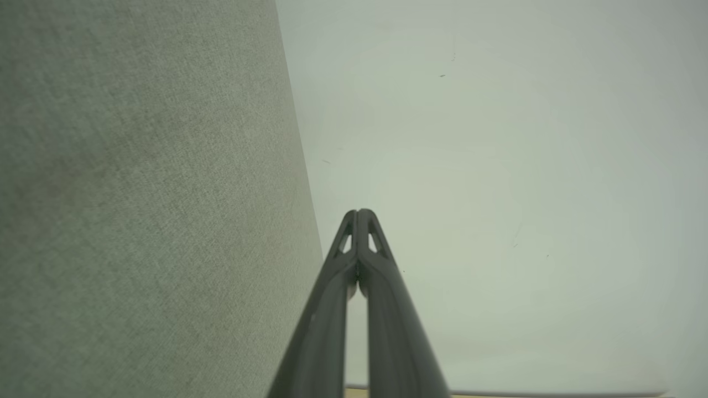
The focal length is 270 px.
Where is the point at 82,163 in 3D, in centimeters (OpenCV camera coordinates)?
(-12.1, -2.1, 11.2)

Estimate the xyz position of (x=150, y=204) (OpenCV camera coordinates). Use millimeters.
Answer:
(-116, -4, 148)

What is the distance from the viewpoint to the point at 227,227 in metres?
0.221

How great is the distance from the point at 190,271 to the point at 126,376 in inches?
2.62

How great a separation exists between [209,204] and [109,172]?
7.9 cm

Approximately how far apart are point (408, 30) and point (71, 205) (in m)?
0.485

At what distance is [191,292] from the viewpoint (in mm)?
181

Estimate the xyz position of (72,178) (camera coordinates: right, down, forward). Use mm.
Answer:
(-121, -14, 108)

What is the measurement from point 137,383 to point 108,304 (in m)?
0.052

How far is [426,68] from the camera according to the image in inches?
17.77

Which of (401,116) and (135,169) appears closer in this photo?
(135,169)

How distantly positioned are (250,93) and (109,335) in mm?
235

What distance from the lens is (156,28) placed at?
148mm

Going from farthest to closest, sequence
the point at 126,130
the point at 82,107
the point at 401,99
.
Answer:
the point at 401,99, the point at 126,130, the point at 82,107

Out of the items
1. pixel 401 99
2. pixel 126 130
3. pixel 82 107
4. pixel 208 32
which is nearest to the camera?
pixel 82 107

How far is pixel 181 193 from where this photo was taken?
0.563ft

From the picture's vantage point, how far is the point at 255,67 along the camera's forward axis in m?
0.287

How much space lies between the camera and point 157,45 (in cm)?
14.9

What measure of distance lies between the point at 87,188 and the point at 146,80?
0.069m

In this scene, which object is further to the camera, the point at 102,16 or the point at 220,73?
the point at 220,73

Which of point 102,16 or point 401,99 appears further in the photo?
point 401,99

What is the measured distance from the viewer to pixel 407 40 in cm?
43.6

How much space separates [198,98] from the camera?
188 millimetres
